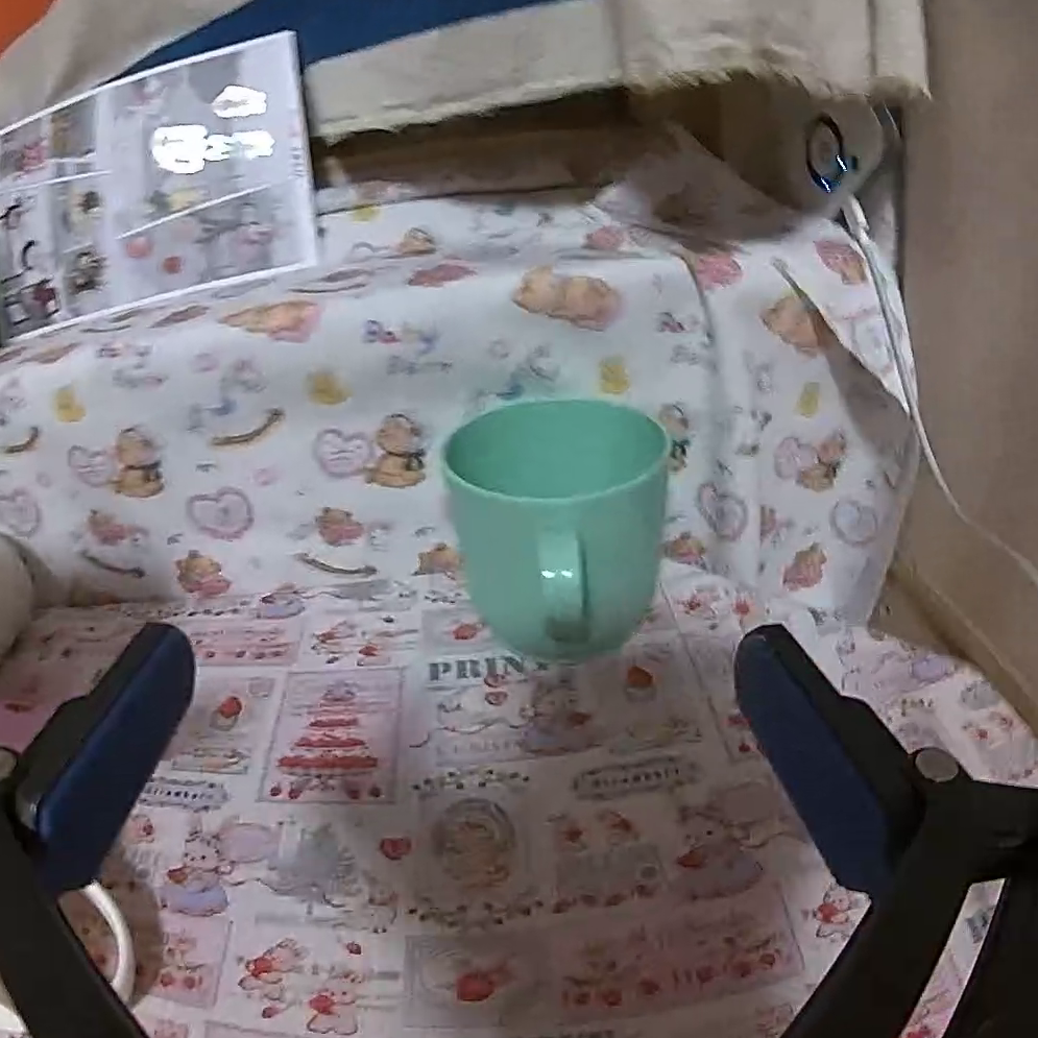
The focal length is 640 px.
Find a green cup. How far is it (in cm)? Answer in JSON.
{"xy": [589, 528], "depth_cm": 21.3}
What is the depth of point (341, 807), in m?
0.20
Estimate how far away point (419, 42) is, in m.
0.26
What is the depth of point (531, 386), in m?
0.29
